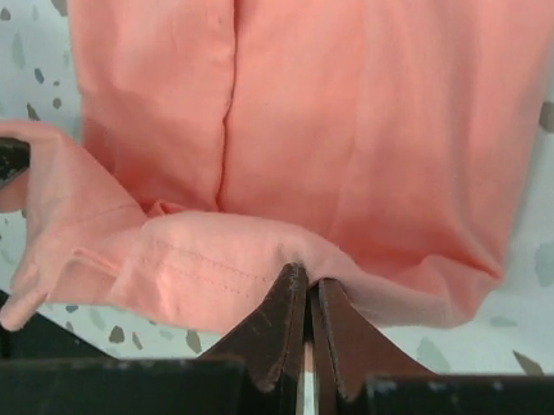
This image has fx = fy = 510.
What's the straight distance from the surface at <305, 320> over to the surface at <235, 4>?
A) 9.0 cm
B) 17.3 cm
B

Determine whether the surface at <451, 229> is positioned at a distance of less than 30 cm from the camera.
A) Yes
B) No
A

Along the viewing direction, how far away is the surface at <305, 320>?
A) 15.0 cm
B) 10.7 cm
B

What's the camera depth reading for the surface at <208, 68>?
A) 53.7 cm
B) 24.7 cm
C) 116.8 cm
D) 253.8 cm
B

So which is further, the surface at <235, 4> or the surface at <541, 55>?
A) the surface at <235, 4>
B) the surface at <541, 55>
A

Is the gap between the camera and the surface at <16, 31> smaller than 40 cm?
A) No
B) Yes
B

Does the gap between the lens and the surface at <423, 222> exceed 34 cm?
A) Yes
B) No
B

